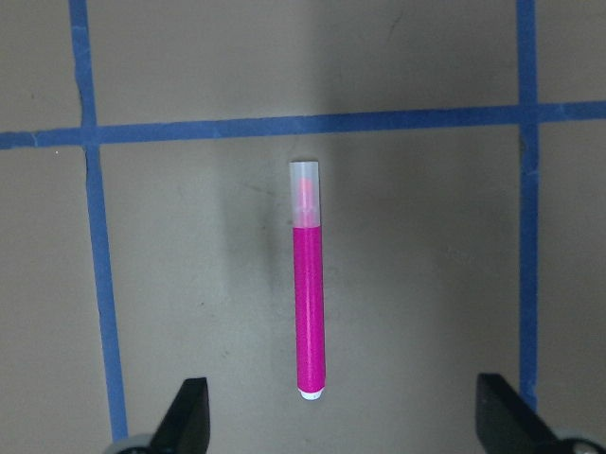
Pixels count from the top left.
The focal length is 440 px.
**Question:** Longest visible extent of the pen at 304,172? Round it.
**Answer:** 13 cm.

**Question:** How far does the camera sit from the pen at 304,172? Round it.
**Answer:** Approximately 23 cm.

